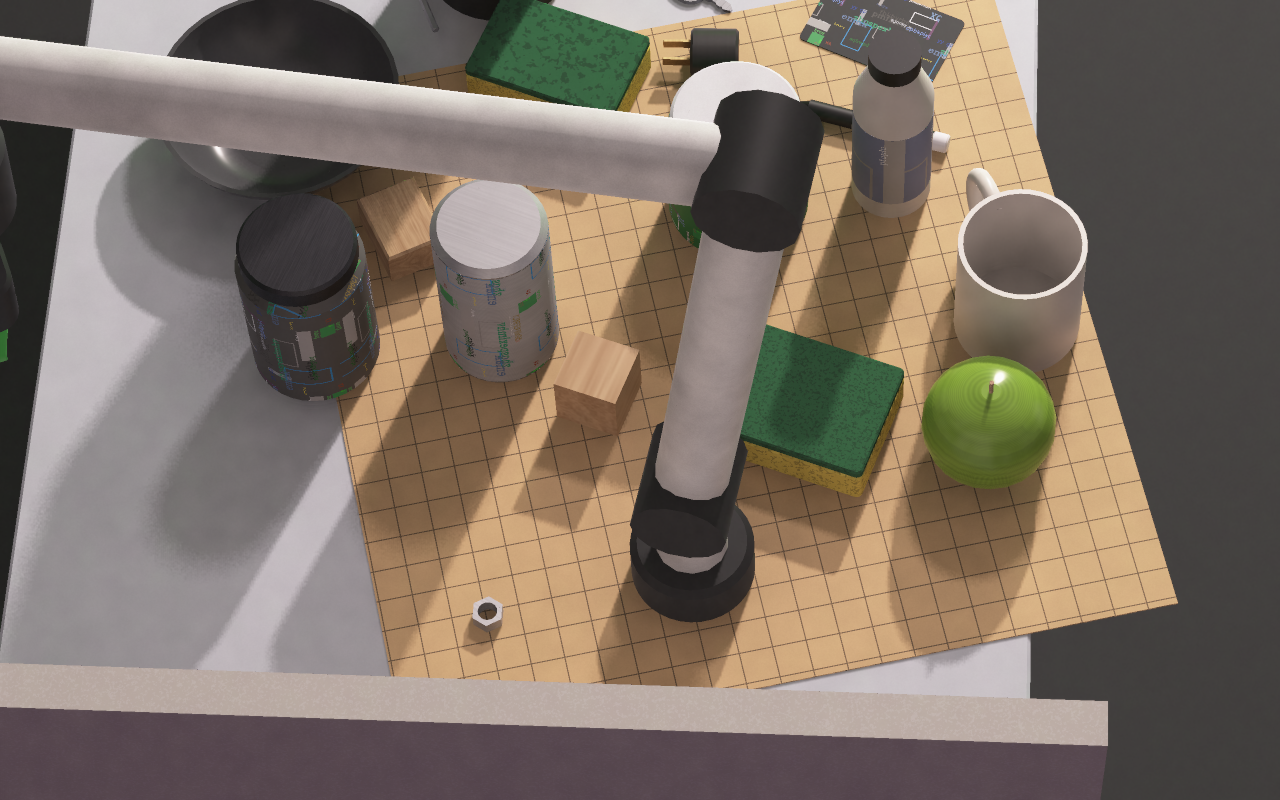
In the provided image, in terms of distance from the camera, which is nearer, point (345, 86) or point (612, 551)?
point (345, 86)

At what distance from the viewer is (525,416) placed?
2.441 m

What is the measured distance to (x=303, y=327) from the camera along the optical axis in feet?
7.786

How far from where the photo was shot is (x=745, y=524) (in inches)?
93.03

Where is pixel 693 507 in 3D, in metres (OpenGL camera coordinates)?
(0.028, -0.057, -2.271)

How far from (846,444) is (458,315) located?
0.229 m

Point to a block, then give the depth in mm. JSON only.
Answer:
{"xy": [398, 227], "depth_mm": 2477}

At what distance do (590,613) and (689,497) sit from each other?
0.449ft

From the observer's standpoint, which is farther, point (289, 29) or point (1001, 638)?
point (289, 29)

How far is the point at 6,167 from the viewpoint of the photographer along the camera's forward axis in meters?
2.177

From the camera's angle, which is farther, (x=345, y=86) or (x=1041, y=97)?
(x=1041, y=97)

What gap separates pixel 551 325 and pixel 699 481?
21.3cm

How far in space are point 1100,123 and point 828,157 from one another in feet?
3.325

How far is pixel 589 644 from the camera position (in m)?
2.368

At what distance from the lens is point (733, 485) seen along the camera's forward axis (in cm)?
229.4

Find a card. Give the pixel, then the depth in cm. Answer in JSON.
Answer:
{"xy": [873, 17], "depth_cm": 256.9}

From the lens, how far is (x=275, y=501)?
242.1cm

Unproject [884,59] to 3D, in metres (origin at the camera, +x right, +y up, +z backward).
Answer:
(0.137, 0.191, -2.389)

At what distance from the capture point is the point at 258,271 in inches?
92.76
